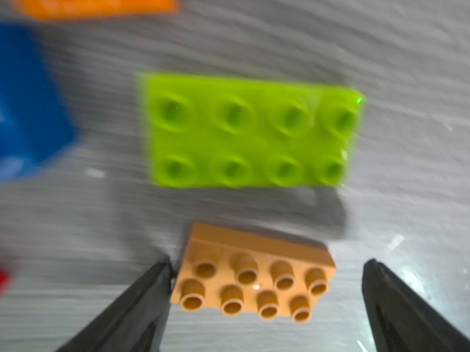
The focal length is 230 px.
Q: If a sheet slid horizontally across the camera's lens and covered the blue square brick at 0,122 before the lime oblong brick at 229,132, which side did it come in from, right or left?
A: left
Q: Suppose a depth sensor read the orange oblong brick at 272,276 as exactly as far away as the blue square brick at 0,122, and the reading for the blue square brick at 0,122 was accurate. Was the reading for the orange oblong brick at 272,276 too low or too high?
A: too low
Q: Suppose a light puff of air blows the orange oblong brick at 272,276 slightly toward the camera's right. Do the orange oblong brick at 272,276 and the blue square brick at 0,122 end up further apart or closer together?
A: further apart
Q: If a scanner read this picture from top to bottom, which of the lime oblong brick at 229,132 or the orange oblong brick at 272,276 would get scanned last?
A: the orange oblong brick
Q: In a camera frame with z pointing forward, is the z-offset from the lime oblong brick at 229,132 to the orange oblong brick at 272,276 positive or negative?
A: positive
